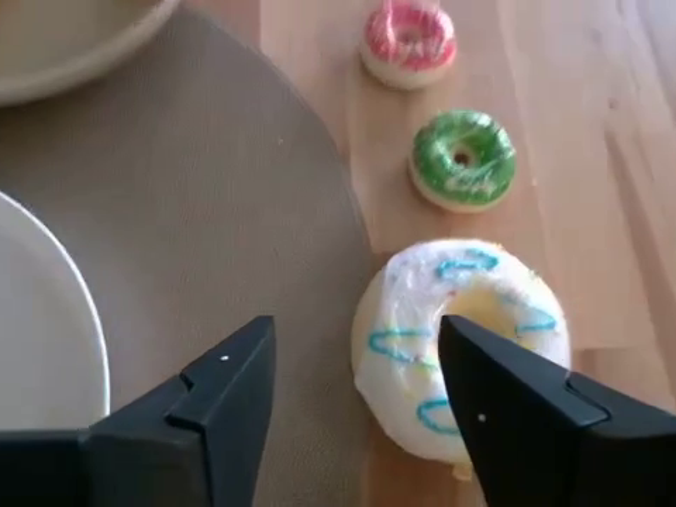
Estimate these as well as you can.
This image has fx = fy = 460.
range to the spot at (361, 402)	6.7 inches
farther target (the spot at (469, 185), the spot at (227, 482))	the spot at (469, 185)
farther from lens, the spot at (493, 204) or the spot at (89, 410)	the spot at (493, 204)
